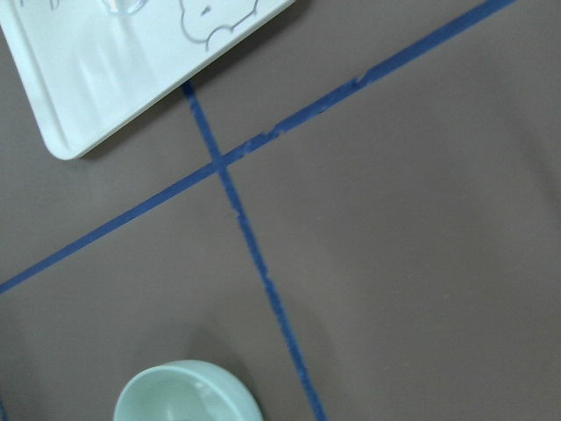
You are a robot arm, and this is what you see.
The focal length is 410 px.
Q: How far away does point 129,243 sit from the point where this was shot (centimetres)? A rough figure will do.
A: 39 cm
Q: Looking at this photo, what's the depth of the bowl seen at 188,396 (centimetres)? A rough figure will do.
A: 37 cm
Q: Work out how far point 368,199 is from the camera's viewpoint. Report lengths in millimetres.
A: 302 mm
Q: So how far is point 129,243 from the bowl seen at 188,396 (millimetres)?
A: 152 mm
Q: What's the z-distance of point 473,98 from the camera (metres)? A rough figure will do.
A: 0.27 m
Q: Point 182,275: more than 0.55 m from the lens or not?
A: nope
